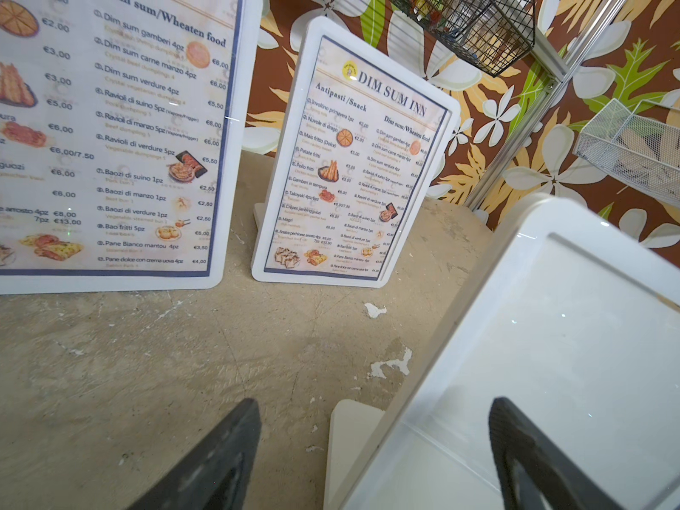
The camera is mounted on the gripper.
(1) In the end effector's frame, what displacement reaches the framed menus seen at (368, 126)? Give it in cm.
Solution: 1.0 cm left; 6.6 cm up; 22.3 cm forward
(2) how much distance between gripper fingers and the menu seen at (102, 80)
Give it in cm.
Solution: 23.0 cm
